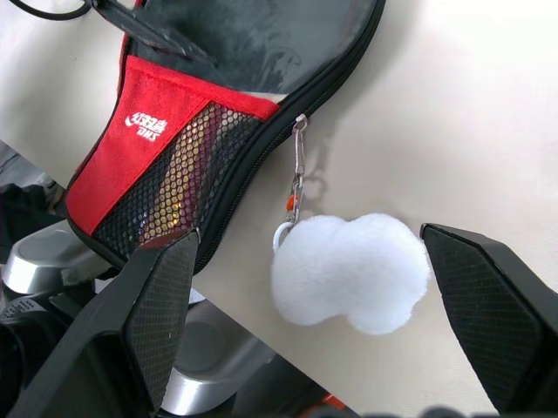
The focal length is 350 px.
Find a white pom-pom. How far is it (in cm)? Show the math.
Pixel: (361, 269)
Endpoints: (350, 222), (350, 323)
Size in pixels = 323 − 222 = 101 px
Actual size ≈ 5.0 cm
Distance from the camera = focal length × actual size ÷ size in pixels = 350 × 5.0 ÷ 101 = 17.3 cm
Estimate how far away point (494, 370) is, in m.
0.071
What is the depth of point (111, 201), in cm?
21.1
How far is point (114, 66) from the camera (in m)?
0.266
